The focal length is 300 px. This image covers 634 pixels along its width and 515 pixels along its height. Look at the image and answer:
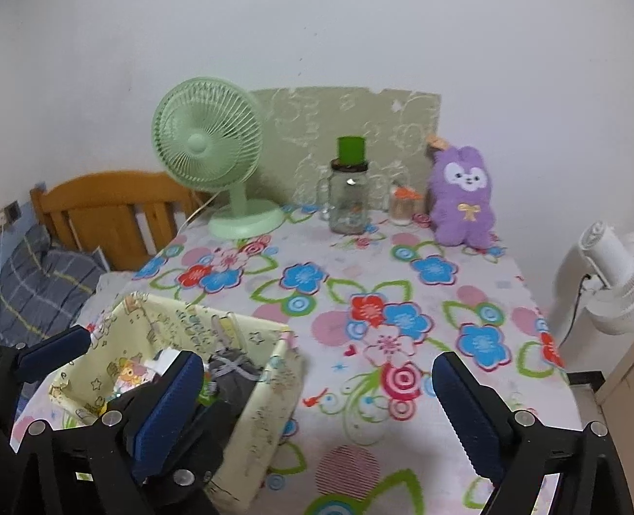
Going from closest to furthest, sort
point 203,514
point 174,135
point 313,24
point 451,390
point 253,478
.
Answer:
point 203,514, point 451,390, point 253,478, point 174,135, point 313,24

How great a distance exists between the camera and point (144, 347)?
29.7 cm

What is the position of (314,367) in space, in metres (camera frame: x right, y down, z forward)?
(-0.003, 0.124, 0.325)

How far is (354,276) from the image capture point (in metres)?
0.471

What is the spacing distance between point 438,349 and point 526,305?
7.63 inches

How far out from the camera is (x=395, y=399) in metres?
0.283

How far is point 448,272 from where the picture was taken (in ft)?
1.545

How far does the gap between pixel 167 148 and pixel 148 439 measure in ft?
1.717

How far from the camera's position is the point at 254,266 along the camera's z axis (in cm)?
50.6

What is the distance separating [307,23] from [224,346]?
62.8cm

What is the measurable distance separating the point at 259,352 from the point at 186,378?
0.598 feet

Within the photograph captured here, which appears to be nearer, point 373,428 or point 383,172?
point 373,428

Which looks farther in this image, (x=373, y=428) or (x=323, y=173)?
(x=323, y=173)

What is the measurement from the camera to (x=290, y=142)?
652mm

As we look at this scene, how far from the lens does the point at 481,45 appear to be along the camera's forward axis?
44.2cm

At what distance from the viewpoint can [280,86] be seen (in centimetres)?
58.5

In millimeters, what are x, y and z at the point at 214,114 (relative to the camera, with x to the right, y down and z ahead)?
(-162, -231, 423)

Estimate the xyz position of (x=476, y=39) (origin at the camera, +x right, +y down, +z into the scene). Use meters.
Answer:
(0.331, -0.461, 0.438)

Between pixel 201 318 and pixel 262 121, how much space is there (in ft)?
1.109

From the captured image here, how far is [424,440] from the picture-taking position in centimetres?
23.8

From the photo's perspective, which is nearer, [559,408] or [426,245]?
[559,408]

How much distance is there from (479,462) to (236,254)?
519mm

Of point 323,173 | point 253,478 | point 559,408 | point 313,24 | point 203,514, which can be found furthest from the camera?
point 323,173
